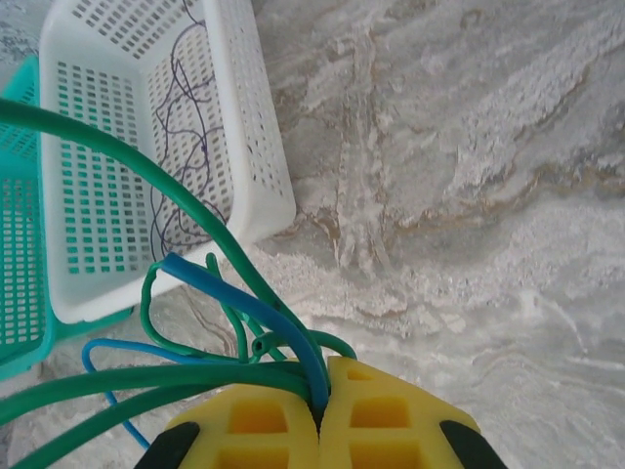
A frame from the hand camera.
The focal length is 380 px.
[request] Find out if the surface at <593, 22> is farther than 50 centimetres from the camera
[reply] No.
